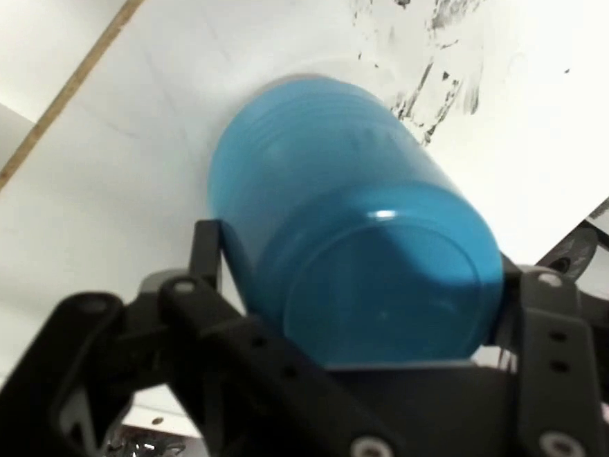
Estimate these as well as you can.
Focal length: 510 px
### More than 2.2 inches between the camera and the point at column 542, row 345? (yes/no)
Yes.

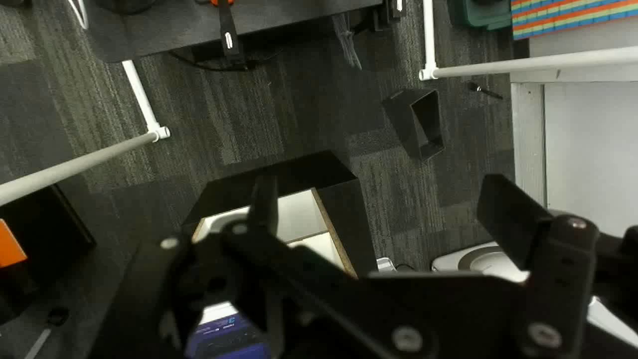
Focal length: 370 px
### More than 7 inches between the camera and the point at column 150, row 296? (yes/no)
No.

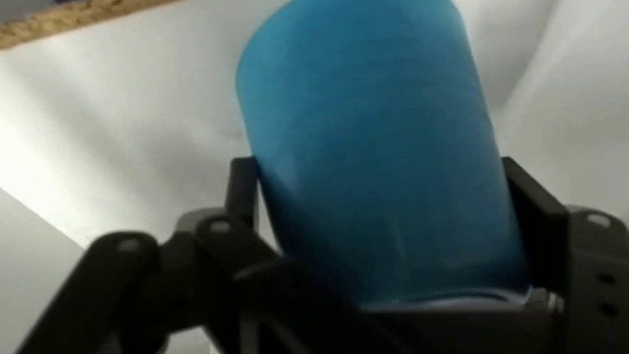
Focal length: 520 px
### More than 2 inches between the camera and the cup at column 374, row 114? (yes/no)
Yes.

